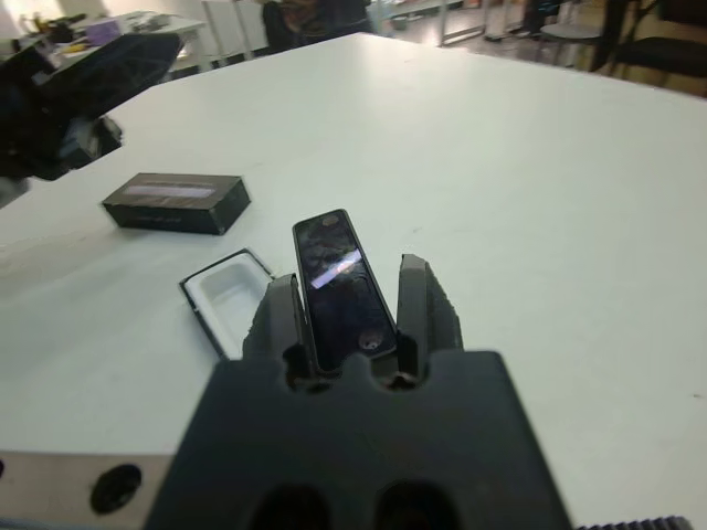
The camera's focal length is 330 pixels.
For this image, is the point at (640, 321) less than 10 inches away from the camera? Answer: yes
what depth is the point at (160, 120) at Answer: 19.1 inches
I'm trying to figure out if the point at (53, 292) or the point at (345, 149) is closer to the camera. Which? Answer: the point at (53, 292)
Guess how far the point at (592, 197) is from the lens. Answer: 10.6 inches
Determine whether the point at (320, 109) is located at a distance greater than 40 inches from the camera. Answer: no
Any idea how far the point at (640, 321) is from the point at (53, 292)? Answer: 15.1 inches
